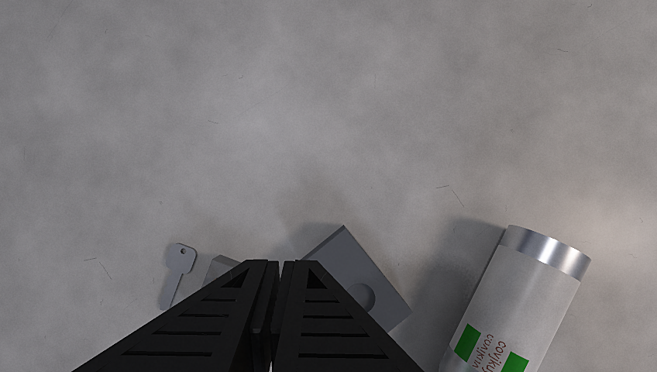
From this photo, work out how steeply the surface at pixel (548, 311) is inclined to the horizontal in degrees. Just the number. 9
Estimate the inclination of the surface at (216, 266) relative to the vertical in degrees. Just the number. 89
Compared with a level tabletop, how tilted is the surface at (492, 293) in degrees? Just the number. 67
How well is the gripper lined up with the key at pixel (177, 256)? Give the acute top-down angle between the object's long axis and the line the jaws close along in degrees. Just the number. 70
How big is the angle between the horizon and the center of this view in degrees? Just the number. 89
